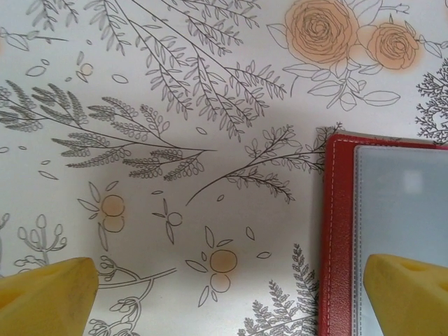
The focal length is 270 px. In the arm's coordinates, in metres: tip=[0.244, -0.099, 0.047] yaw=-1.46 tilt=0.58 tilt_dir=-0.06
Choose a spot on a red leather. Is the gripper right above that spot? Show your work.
Red leather: pixel (334, 294)
Where the gripper would land: (222, 250)
Gap right in the picture ≈ 0.052 m
Gap up in the picture ≈ -0.020 m
Picture right, in the arm's axes = (cos(yaw), sin(yaw)) = (cos(-1.46), sin(-1.46)) = (0.111, -0.994)
Picture up, in the arm's axes = (-sin(yaw), cos(yaw)) = (0.994, 0.111)
Move = gap right * picture right + gap up * picture up = 0.052 * (0.111, -0.994) + (-0.020) * (0.994, 0.111) = (-0.014, -0.054) m
Goal = tip + move = (0.244, -0.099) + (-0.014, -0.054) = (0.230, -0.153) m
Length of the move = sqrt((-0.014)^2 + (-0.054)^2) = 0.056 m
Lined up (within 0.02 m)? 0.056 >= 0.02, so no
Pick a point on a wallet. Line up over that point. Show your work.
Wallet: pixel (386, 189)
Where the gripper would land: (222, 250)
Gap right in the picture ≈ 0.080 m
Gap up in the picture ≈ 0.027 m
Picture right, in the arm's axes = (cos(yaw), sin(yaw)) = (cos(-1.46), sin(-1.46)) = (0.111, -0.994)
Picture up, in the arm's axes = (-sin(yaw), cos(yaw)) = (0.994, 0.111)
Move = gap right * picture right + gap up * picture up = 0.080 * (0.111, -0.994) + 0.027 * (0.994, 0.111) = (0.036, -0.077) m
Goal = tip + move = (0.244, -0.099) + (0.036, -0.077) = (0.280, -0.176) m
Length of the move = sqrt(0.036^2 + (-0.077)^2) = 0.085 m
Lined up before moving (within 0.02 m)? 0.085 >= 0.02, so no
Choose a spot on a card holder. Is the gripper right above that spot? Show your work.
Card holder: pixel (400, 185)
Where the gripper would land: (222, 250)
Gap right in the picture ≈ 0.087 m
Gap up in the picture ≈ 0.030 m
Picture right, in the arm's axes = (cos(yaw), sin(yaw)) = (cos(-1.46), sin(-1.46)) = (0.111, -0.994)
Picture up, in the arm's axes = (-sin(yaw), cos(yaw)) = (0.994, 0.111)
Move = gap right * picture right + gap up * picture up = 0.087 * (0.111, -0.994) + 0.030 * (0.994, 0.111) = (0.039, -0.083) m
Goal = tip + move = (0.244, -0.099) + (0.039, -0.083) = (0.283, -0.182) m
Length of the move = sqrt(0.039^2 + (-0.083)^2) = 0.092 m
Lined up (within 0.02 m)? 0.092 >= 0.02, so no
